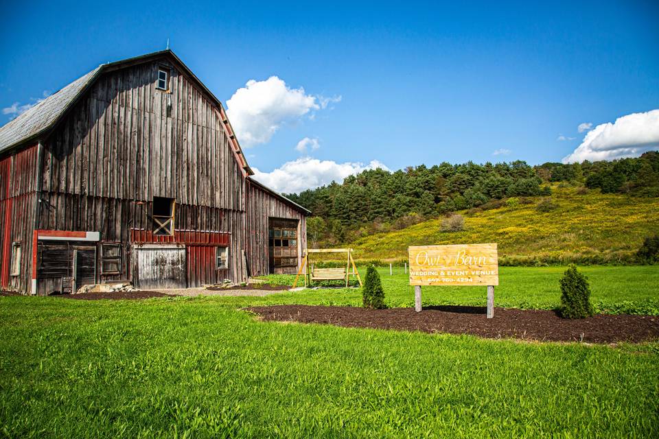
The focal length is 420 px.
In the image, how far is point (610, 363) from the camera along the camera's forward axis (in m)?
5.98

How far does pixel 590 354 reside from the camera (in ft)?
21.2

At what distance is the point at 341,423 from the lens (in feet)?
13.0

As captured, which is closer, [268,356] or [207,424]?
[207,424]

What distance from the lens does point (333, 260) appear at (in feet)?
164

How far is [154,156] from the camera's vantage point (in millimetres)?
22297

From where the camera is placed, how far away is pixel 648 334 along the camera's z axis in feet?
26.6

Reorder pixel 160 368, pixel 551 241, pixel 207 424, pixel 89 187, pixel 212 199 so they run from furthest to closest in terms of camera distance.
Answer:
1. pixel 551 241
2. pixel 212 199
3. pixel 89 187
4. pixel 160 368
5. pixel 207 424

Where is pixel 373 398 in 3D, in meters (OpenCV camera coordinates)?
(0.48, 1.95, 4.61)

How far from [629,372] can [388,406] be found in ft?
11.6

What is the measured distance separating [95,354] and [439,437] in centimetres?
530

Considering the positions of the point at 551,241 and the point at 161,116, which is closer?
the point at 161,116

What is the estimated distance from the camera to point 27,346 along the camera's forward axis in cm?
689

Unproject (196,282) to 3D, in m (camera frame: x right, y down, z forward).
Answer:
(-7.40, 3.50, 23.64)

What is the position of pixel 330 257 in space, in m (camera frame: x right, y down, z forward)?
(0.14, 5.20, 57.91)

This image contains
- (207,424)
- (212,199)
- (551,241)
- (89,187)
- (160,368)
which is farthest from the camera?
(551,241)

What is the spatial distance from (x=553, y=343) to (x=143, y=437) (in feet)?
21.8

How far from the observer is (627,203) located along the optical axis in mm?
70062

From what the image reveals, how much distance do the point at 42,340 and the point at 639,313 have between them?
42.7ft

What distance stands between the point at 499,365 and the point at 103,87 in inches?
852

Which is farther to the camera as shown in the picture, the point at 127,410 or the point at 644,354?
the point at 644,354

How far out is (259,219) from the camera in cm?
2862

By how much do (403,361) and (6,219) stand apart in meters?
22.1
